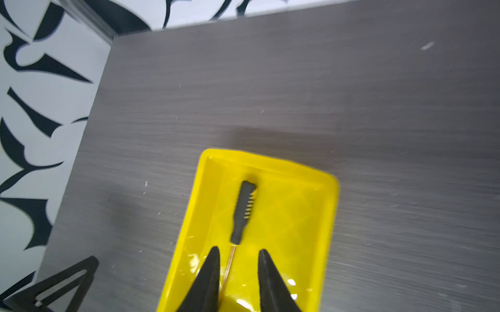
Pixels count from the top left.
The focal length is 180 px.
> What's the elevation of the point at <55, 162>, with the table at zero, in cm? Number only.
1.8
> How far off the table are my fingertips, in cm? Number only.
19.2
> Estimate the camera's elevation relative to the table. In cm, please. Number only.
29.0
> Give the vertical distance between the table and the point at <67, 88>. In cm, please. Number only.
5.0
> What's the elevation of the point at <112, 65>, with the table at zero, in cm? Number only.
0.0
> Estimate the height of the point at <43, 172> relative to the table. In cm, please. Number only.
3.2
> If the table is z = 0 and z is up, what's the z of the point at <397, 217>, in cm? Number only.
0.0
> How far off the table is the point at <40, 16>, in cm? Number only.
13.6
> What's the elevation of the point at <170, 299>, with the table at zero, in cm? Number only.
6.9
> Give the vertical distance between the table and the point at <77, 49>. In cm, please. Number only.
6.1
